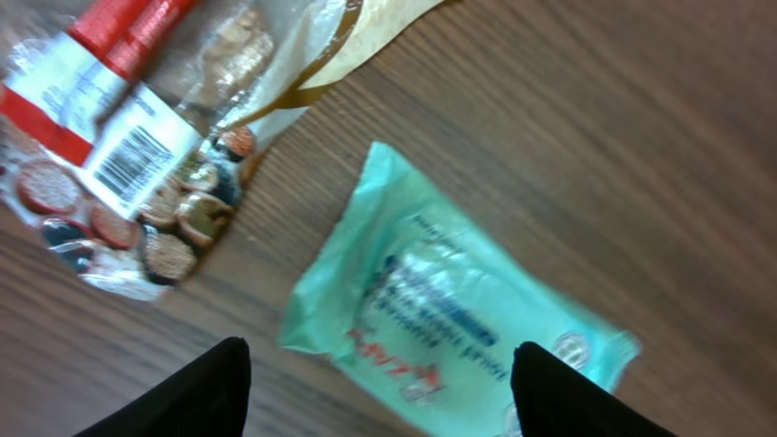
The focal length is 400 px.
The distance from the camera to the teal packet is 149 mm.
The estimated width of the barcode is 15 mm.
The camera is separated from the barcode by 131 mm.
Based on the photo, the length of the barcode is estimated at 22 mm.
